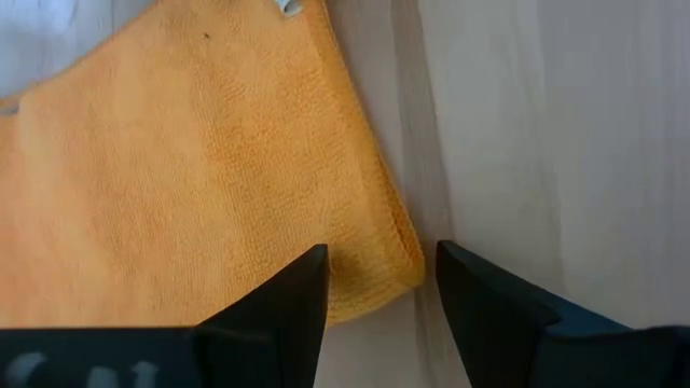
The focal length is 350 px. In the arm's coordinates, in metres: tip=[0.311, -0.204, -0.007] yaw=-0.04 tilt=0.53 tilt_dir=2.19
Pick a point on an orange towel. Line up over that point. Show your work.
Orange towel: at (190, 160)
Spot straight below the gripper: (387, 255)
Gap right in the image: about -0.083 m
Gap up in the image: about 0.038 m
Image right, in the arm's axes = (cos(yaw), sin(yaw)) = (cos(-0.04), sin(-0.04)) = (0.999, -0.040)
Image up, in the arm's axes = (-sin(yaw), cos(yaw)) = (0.040, 0.999)
Move = gap right * image right + gap up * image up = -0.083 * (0.999, -0.040) + 0.038 * (0.040, 0.999) = (-0.081, 0.041) m
Target = tip + move = (0.311, -0.204) + (-0.081, 0.041) = (0.230, -0.163) m
Length of the move = sqrt((-0.081)^2 + 0.041^2) = 0.091 m
Lined up before moving (within 0.02 m)? 0.091 >= 0.02, so no
